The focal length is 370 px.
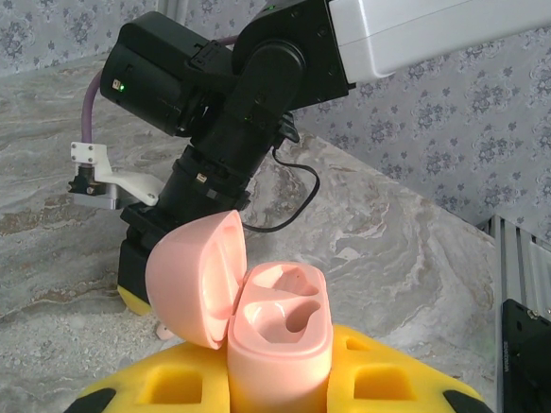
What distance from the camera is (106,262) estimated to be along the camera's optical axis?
13.62 inches

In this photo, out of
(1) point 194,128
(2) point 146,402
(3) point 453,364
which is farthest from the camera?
(3) point 453,364

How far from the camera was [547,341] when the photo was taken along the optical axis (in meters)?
0.380

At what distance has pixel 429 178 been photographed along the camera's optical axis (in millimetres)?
684

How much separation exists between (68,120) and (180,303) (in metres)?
0.491

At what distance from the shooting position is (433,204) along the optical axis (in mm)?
622

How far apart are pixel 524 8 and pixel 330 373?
0.198 metres

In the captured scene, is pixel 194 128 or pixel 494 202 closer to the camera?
pixel 194 128

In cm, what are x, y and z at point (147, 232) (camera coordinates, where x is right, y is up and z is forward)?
(-8.9, -1.8, 25.6)

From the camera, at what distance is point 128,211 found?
0.257m

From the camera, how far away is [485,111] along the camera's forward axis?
0.588 meters

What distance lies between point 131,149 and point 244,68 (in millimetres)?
307

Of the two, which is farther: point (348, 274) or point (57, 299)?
point (348, 274)

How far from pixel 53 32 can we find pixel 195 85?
47.1cm

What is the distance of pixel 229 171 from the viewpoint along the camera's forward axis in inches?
9.78

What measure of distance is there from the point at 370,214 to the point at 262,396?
1.646 ft

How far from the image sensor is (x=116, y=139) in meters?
0.474

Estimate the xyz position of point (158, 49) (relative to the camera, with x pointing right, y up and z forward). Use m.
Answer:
(-0.071, 0.095, 0.223)

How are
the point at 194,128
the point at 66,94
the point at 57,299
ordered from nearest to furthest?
the point at 194,128 → the point at 57,299 → the point at 66,94

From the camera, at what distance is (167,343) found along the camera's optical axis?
0.312 meters

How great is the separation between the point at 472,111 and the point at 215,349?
0.645 m

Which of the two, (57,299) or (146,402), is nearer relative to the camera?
(146,402)

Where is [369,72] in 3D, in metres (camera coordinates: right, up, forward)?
(0.051, 0.073, 0.204)
